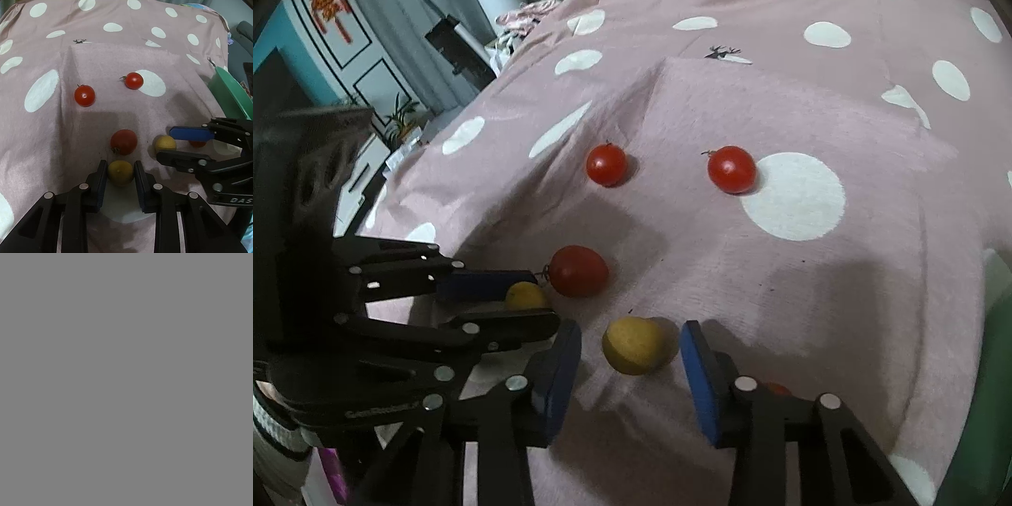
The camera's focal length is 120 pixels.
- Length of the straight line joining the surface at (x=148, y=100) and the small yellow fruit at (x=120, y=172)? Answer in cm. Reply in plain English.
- The distance of the surface at (x=148, y=100) from the small yellow fruit at (x=120, y=172) is about 12.6 cm.
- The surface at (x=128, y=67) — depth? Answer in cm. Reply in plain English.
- The distance from the camera to the surface at (x=128, y=67) is 21.4 cm.
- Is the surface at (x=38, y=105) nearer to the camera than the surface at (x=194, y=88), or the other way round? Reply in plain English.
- Of the surface at (x=194, y=88) and the surface at (x=38, y=105), the shallower in depth is the surface at (x=38, y=105).
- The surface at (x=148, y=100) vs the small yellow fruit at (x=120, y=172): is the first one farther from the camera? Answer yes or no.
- yes
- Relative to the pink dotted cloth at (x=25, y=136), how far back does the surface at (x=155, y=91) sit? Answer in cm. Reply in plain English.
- Compared with the pink dotted cloth at (x=25, y=136), the surface at (x=155, y=91) is farther from the lens by 10.2 cm.
